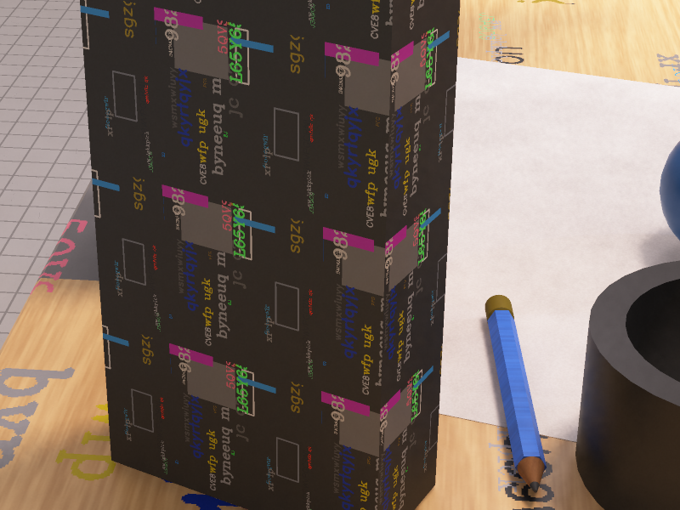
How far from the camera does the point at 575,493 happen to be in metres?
0.465

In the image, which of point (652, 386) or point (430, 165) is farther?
point (652, 386)

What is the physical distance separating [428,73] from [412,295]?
0.205 feet

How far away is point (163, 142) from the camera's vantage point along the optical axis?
41.2cm

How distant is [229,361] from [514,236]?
21.1 cm

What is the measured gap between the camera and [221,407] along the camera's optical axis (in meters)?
0.442

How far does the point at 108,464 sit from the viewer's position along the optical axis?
47.5 cm

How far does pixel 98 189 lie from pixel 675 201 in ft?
0.799

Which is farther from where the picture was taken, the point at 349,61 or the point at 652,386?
the point at 652,386

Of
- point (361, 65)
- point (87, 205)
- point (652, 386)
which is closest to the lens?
point (361, 65)

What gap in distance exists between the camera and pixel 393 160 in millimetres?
382

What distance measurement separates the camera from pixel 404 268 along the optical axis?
404mm

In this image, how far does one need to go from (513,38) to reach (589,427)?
39.9 centimetres

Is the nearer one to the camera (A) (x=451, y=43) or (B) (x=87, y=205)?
(A) (x=451, y=43)

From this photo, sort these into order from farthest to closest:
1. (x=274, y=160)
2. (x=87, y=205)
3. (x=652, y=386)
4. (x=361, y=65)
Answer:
1. (x=87, y=205)
2. (x=652, y=386)
3. (x=274, y=160)
4. (x=361, y=65)

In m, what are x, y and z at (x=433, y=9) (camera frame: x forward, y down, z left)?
(0.382, -0.061, -0.023)

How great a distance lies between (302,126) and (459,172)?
0.946 ft

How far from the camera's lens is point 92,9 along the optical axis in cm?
40.5

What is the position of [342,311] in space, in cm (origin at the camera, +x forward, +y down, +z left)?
(40.5, 1.5, -0.1)

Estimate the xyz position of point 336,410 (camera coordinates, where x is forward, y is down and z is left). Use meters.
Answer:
(0.421, 0.043, 0.001)

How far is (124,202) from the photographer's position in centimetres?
42.8

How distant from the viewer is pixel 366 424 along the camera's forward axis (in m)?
0.418

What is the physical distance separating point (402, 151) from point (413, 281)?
4.3cm
